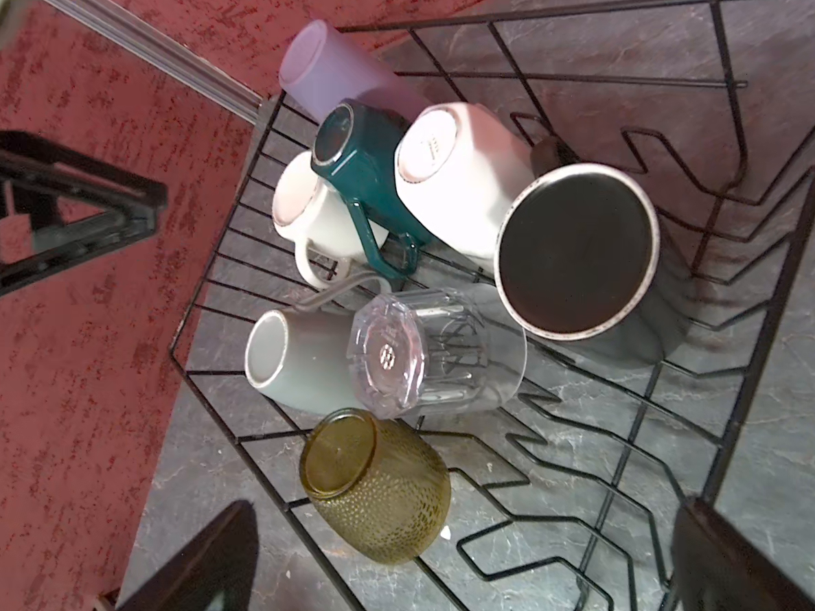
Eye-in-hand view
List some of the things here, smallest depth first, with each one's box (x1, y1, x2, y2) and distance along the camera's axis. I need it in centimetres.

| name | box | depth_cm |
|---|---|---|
| black mug | [494, 163, 692, 367] | 20.9 |
| amber glass cup | [300, 408, 451, 564] | 24.8 |
| white mug | [395, 102, 535, 273] | 25.2 |
| clear glass cup | [347, 284, 527, 418] | 26.4 |
| white mug | [244, 273, 391, 415] | 31.6 |
| teal mug | [311, 100, 435, 280] | 31.8 |
| purple plastic cup | [279, 20, 431, 122] | 36.4 |
| white mug | [272, 151, 388, 289] | 39.1 |

